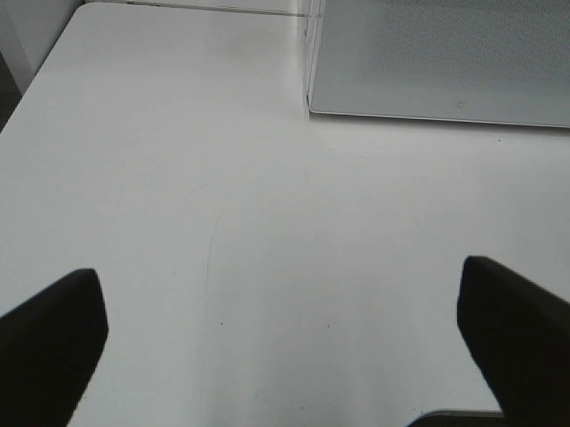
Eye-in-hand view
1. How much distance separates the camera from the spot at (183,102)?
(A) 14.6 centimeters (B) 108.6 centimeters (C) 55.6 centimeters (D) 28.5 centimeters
C
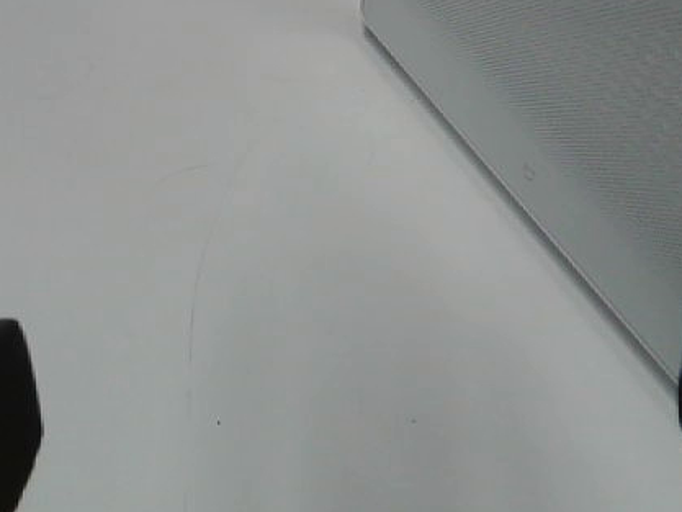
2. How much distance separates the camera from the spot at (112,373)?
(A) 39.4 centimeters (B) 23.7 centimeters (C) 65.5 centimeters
A
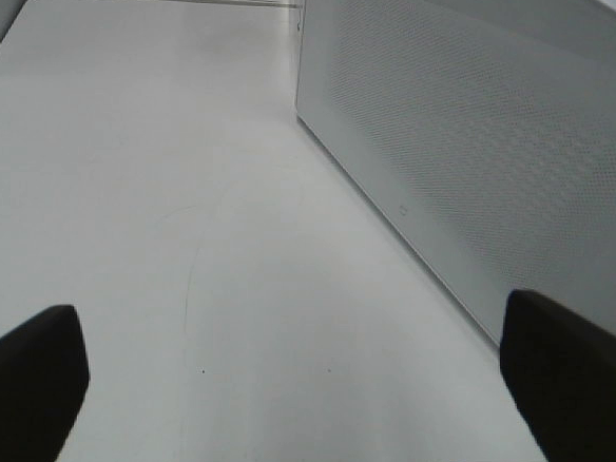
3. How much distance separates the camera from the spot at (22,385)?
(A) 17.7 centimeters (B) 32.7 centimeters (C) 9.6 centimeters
C
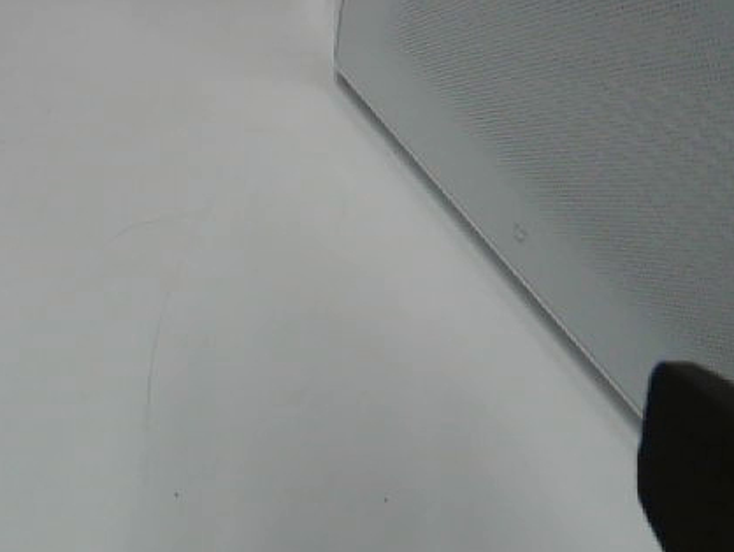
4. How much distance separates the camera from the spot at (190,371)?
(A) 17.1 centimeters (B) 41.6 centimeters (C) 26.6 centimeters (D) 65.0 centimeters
B
